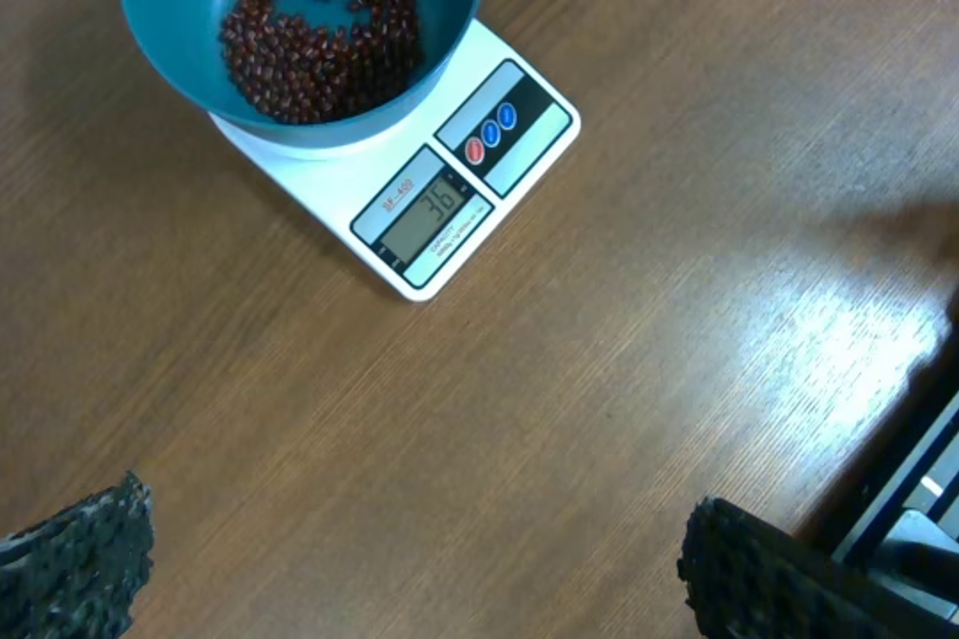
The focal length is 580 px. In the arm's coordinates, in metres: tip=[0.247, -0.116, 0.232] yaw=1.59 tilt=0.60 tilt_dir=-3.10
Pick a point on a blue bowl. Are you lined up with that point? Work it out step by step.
Blue bowl: at (174, 25)
Spot straight below the gripper: (430, 438)
Offset right in the picture ≈ -0.129 m
Offset up in the picture ≈ 0.208 m
Picture right, in the arm's axes = (cos(yaw), sin(yaw)) = (cos(1.59), sin(1.59)) = (-0.019, 1.000)
Picture up, in the arm's axes = (-sin(yaw), cos(yaw)) = (-1.000, -0.019)
Move = offset right × picture right + offset up × picture up = -0.129 × (-0.019, 1.000) + 0.208 × (-1.000, -0.019) = (-0.206, -0.133) m
New position = tip + move = (0.247, -0.116) + (-0.206, -0.133) = (0.041, -0.249) m
Length of the move = √((-0.206)² + (-0.133)²) = 0.245 m
Lined up (within 0.02 m)? 0.245 ≥ 0.02, so no
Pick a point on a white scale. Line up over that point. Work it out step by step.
White scale: at (412, 192)
Spot straight below the gripper: (430, 438)
Offset right in the picture ≈ -0.010 m
Offset up in the picture ≈ 0.140 m
Picture right, in the arm's axes = (cos(yaw), sin(yaw)) = (cos(1.59), sin(1.59)) = (-0.019, 1.000)
Picture up, in the arm's axes = (-sin(yaw), cos(yaw)) = (-1.000, -0.019)
Move = offset right × picture right + offset up × picture up = -0.010 × (-0.019, 1.000) + 0.140 × (-1.000, -0.019) = (-0.140, -0.013) m
New position = tip + move = (0.247, -0.116) + (-0.140, -0.013) = (0.107, -0.129) m
Length of the move = √((-0.140)² + (-0.013)²) = 0.141 m
Lined up before moving (within 0.02 m)? 0.141 ≥ 0.02, so no
